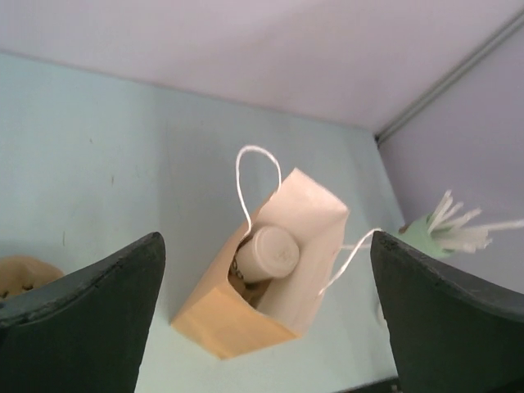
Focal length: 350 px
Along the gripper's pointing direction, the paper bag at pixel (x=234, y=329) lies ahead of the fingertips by 8.2 cm.
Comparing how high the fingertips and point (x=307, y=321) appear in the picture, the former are higher.
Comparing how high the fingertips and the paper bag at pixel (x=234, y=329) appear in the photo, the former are higher.
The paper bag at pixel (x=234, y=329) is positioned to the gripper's left.
